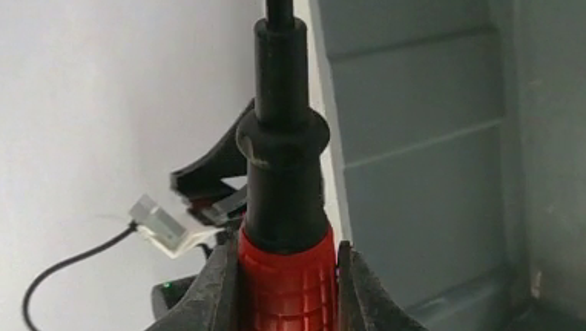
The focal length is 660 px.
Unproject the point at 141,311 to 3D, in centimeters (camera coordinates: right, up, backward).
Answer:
(-21.1, -20.4, -92.0)

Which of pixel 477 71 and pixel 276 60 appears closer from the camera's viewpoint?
pixel 276 60

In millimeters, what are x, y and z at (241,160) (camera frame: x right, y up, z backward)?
(-52, 5, -670)

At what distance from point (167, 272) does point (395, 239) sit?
525mm

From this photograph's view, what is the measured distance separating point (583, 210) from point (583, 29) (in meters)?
0.129

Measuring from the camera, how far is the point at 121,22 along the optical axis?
0.793 meters

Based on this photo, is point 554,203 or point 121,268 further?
point 121,268

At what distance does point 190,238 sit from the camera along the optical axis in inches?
23.31

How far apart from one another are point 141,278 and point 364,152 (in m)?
0.550

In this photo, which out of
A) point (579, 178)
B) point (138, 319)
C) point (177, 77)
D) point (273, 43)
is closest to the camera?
point (273, 43)

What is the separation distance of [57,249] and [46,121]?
0.166 metres

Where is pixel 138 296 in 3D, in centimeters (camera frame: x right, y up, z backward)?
(-21.3, -18.1, -91.2)

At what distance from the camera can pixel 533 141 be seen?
49.8cm

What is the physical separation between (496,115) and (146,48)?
472 mm

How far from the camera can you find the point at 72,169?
814 millimetres

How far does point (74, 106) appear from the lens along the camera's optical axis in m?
0.793

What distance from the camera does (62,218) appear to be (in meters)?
0.826

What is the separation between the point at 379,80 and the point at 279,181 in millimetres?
338

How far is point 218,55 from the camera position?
873mm

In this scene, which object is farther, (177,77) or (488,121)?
(177,77)

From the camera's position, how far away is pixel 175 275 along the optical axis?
936mm

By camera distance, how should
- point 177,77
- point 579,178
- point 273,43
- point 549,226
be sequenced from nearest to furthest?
1. point 273,43
2. point 579,178
3. point 549,226
4. point 177,77

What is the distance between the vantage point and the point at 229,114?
90.3cm
